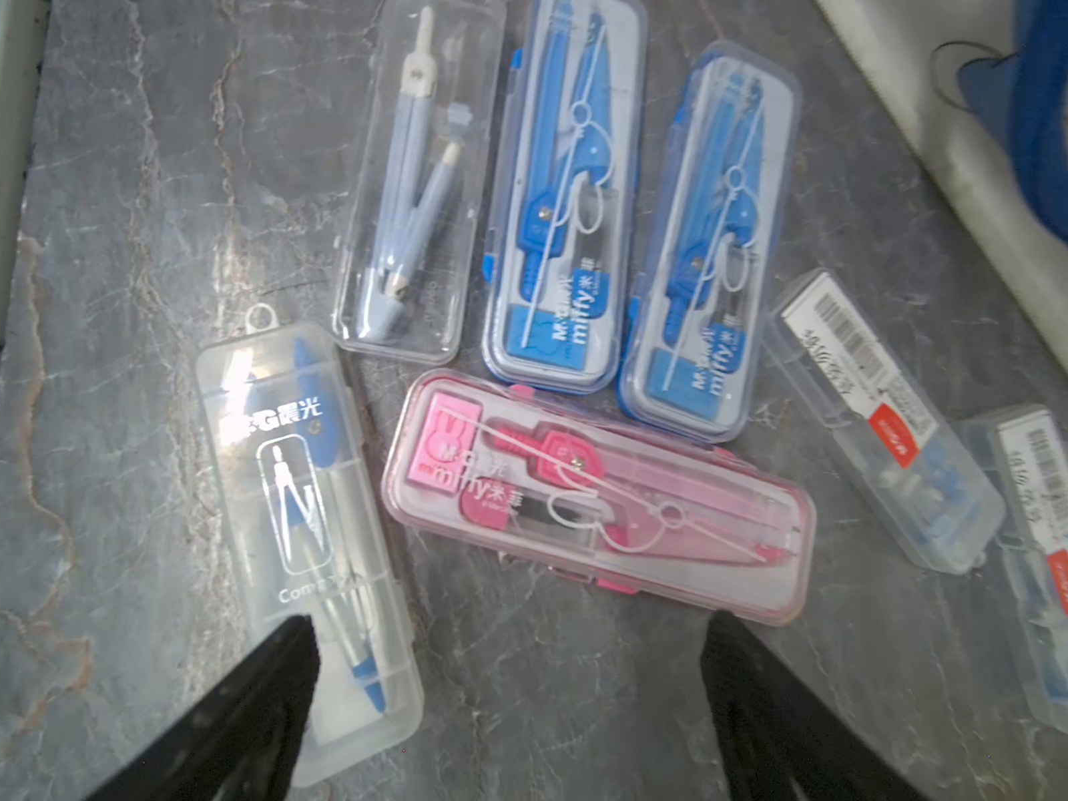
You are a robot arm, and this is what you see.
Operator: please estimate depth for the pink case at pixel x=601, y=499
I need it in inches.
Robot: 6.2 in.
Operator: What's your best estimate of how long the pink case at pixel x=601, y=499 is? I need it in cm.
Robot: 15.9 cm.
